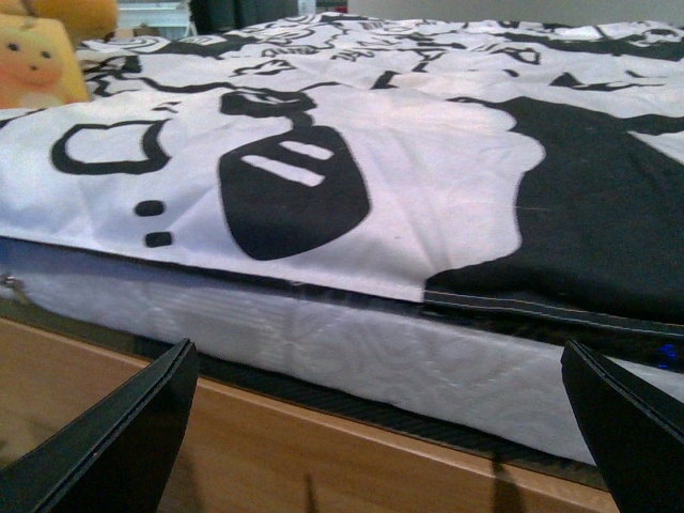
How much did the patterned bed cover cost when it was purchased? The price of the bed cover cannot be determined from the photo.
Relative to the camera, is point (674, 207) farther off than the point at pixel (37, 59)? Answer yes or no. no
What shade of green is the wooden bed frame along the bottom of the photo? It is not green; it is brown.
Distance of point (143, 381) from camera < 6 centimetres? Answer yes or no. no
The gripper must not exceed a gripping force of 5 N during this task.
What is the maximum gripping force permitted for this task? The maximum is 5 N.
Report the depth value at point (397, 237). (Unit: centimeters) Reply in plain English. That's 16.8 centimetres.
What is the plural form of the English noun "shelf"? The plural form of "shelf" is "shelves".
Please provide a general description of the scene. The photo shows a bed with a patterned cover spread over a pale mattress, above a wooden frame. A yellow-orange object with a face is partly visible at the upper left. Two dark gripper fingers extend into view from the lower corners.
